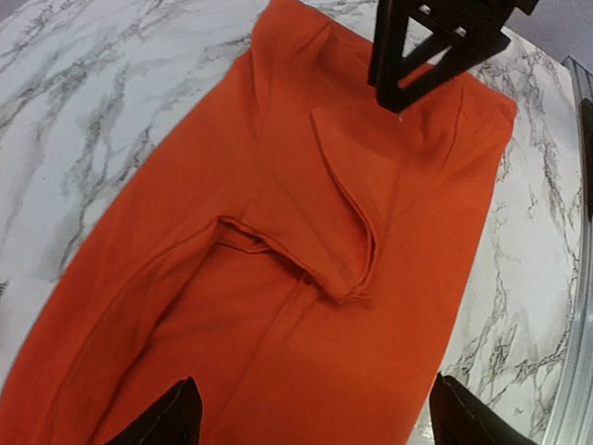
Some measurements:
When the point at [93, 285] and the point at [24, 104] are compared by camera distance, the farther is the point at [24, 104].
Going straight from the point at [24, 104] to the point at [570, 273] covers 20 inches.
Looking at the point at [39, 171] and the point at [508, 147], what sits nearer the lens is the point at [39, 171].
